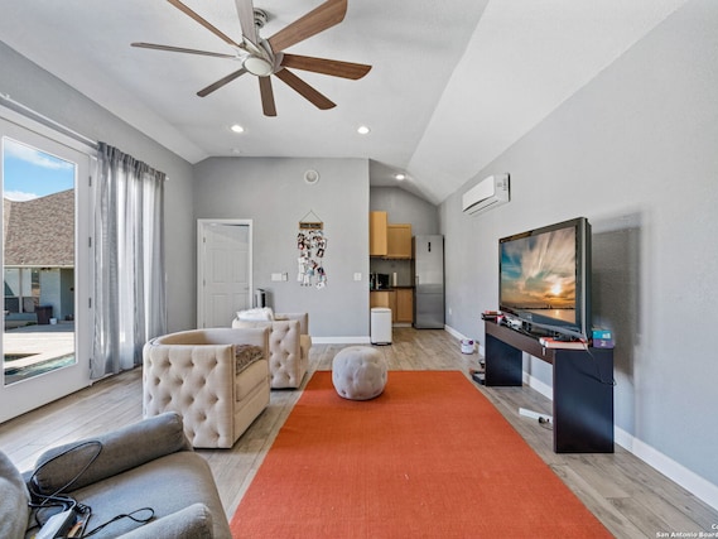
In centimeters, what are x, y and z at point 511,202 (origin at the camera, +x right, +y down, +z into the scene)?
(169, -74, 364)

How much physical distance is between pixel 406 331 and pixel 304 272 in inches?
97.0

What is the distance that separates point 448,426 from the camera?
244 cm

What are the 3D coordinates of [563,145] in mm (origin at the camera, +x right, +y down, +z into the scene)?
(1690, -1020, 2716)

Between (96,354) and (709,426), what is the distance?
4.72m

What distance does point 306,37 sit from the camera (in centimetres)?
209

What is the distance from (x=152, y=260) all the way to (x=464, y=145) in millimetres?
4286

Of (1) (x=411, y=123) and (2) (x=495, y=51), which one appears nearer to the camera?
(2) (x=495, y=51)

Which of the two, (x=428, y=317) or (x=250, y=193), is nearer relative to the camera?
(x=250, y=193)

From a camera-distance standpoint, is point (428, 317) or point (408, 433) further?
point (428, 317)

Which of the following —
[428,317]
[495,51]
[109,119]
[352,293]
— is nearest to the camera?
[495,51]

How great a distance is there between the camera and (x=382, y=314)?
523 centimetres

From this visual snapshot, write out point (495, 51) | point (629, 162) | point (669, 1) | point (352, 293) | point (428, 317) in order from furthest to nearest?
point (428, 317)
point (352, 293)
point (495, 51)
point (629, 162)
point (669, 1)

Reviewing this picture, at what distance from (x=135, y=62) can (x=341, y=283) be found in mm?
3668

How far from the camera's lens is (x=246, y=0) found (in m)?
1.77

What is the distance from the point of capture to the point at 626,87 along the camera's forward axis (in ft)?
6.78

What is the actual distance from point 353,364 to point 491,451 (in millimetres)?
1250

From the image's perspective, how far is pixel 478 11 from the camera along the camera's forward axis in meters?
2.33

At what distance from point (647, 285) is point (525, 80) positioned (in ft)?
6.00

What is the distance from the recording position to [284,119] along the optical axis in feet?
13.3

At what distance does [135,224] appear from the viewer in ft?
13.1

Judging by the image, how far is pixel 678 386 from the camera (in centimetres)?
177

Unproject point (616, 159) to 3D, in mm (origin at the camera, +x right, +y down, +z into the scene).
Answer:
(1701, -724, 2169)
